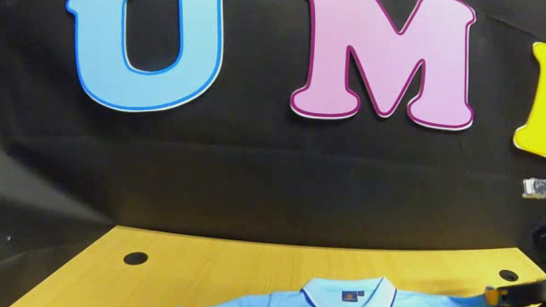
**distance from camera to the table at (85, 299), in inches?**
14.7

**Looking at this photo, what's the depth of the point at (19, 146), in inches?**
19.7

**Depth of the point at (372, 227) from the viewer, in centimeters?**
56.5

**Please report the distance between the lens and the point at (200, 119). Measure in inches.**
19.5

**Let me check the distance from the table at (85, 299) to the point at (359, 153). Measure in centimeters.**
56.4

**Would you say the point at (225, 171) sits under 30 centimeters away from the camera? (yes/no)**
no

